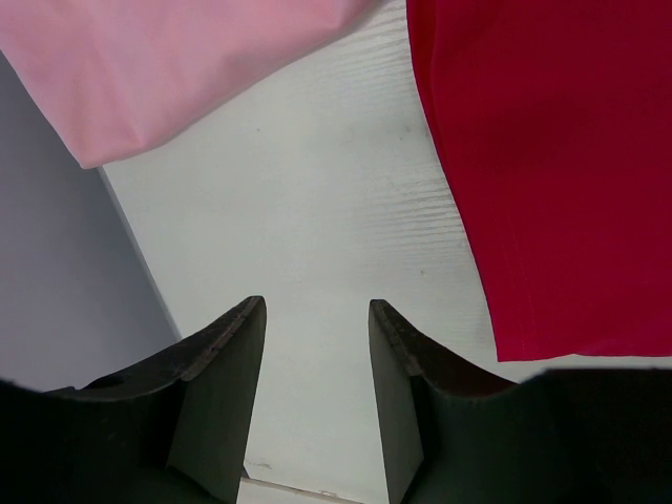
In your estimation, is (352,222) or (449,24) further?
(352,222)

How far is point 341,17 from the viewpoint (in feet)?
0.58

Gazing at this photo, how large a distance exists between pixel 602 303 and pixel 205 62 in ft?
0.77

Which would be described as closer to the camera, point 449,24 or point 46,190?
point 449,24

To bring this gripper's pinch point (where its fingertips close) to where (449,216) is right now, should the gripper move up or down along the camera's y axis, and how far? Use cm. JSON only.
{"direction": "up", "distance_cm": 4.0}

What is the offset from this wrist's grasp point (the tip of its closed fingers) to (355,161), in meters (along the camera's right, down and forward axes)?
(0.019, -0.071, 0.078)

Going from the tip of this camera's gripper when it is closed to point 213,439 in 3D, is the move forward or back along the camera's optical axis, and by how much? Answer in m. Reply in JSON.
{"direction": "back", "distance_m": 0.059}

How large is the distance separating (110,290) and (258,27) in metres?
0.28

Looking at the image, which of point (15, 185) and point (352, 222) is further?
point (15, 185)

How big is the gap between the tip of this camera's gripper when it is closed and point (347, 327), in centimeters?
14.1

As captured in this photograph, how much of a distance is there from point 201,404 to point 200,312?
0.27 m

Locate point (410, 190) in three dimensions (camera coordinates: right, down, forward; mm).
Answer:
(43, -37, 224)

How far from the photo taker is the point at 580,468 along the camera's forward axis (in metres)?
0.03

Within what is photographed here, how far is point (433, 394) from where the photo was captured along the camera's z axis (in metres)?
0.06

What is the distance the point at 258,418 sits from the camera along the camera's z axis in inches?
14.94

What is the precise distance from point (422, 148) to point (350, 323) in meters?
0.13

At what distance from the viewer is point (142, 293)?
14.14 inches

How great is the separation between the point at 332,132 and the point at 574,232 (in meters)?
0.13

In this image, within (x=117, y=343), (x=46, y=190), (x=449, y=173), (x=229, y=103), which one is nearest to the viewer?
(x=449, y=173)

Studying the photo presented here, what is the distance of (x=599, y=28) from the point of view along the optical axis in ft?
0.50

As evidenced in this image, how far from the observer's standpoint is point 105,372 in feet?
1.19

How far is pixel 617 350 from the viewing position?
21.3cm

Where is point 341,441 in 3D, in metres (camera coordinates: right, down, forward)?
(0.009, 0.156, 0.348)

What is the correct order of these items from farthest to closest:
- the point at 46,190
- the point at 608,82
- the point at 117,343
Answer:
the point at 117,343 → the point at 46,190 → the point at 608,82

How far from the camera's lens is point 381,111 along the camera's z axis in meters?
0.21

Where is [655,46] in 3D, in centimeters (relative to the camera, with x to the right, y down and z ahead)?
(11.9, -7.8, 15.0)

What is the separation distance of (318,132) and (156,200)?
14.3cm
